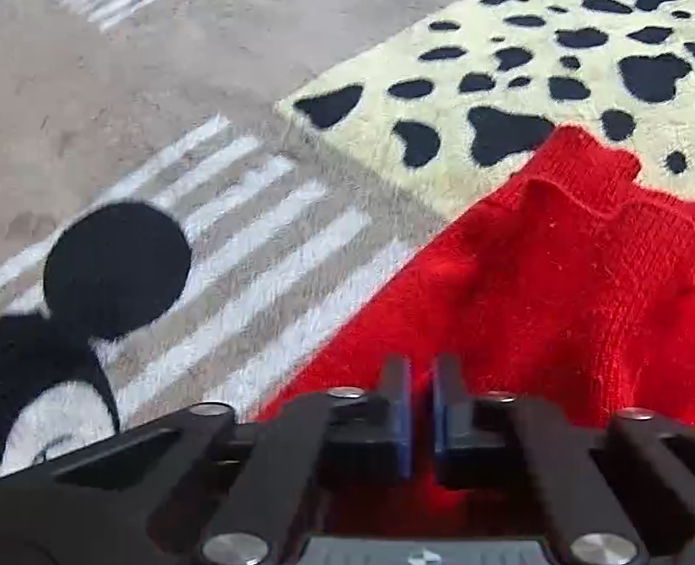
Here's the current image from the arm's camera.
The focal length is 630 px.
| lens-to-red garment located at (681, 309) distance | 15 cm |
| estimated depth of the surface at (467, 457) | 9 cm |
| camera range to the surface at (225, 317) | 21 cm |
